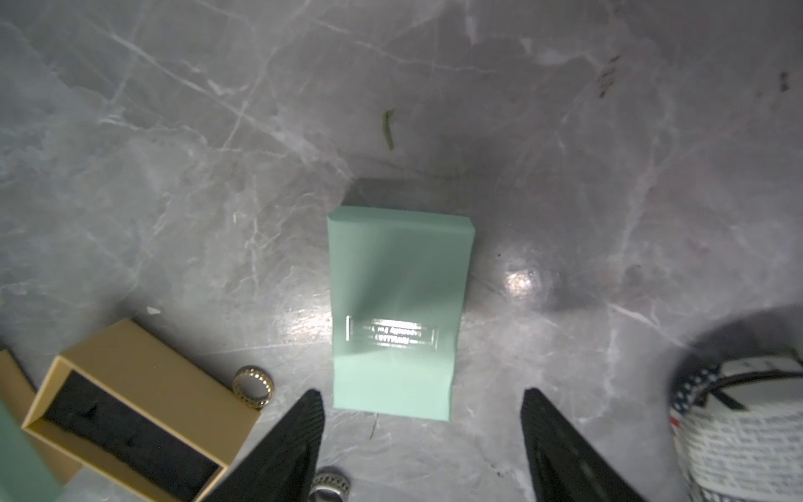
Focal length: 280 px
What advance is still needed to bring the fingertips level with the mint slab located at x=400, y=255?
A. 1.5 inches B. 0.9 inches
B
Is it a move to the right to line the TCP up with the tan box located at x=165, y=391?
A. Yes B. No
B
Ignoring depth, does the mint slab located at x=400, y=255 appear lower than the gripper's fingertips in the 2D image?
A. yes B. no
B
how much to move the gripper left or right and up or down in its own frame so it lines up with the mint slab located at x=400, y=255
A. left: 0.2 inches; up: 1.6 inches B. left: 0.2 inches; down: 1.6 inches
A
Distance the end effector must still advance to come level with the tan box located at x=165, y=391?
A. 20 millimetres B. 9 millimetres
A
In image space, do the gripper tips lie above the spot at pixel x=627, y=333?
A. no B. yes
A
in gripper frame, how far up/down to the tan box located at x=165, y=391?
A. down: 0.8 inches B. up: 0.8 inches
A
